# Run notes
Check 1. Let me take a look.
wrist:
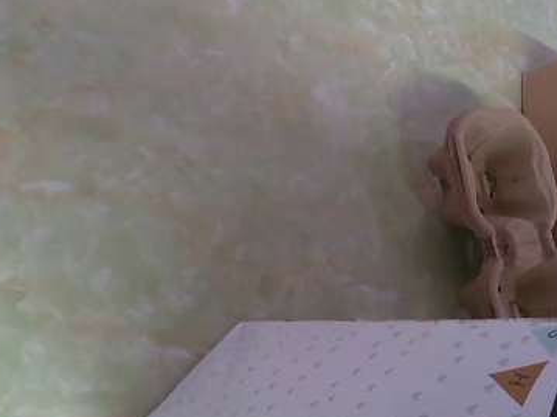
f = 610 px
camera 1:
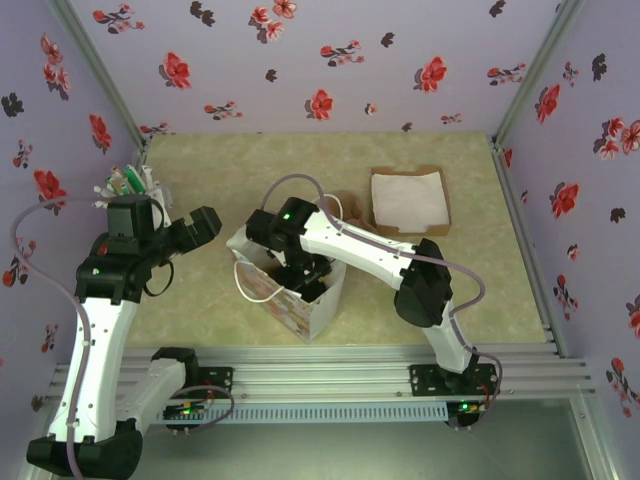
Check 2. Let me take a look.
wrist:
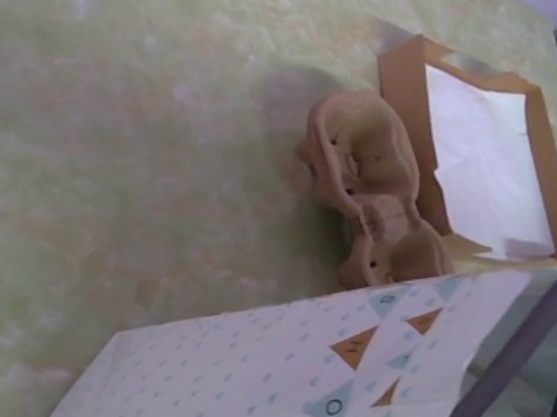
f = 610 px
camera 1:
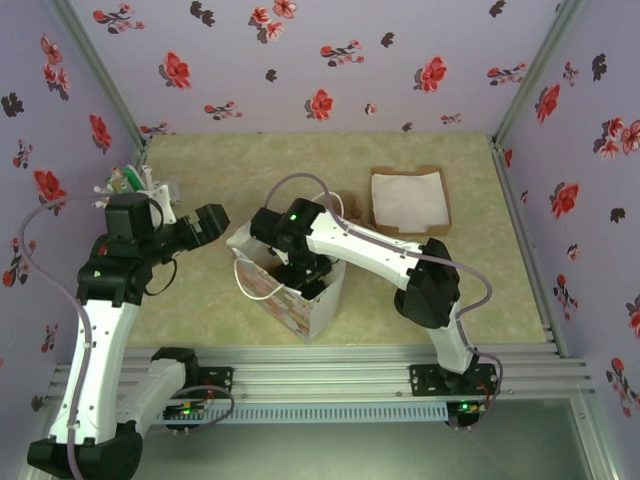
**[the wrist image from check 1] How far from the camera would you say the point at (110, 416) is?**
340 millimeters.

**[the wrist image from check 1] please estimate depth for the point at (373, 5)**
516 millimeters.

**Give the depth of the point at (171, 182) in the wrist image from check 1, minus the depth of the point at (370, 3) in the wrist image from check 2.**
-257 millimeters.

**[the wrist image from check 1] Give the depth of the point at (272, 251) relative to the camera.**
415 millimeters.

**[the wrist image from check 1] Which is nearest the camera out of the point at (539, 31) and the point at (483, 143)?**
The point at (483, 143).

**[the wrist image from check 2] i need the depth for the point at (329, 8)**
598 millimeters.

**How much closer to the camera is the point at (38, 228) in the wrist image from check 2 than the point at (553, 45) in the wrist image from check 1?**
277 millimeters.

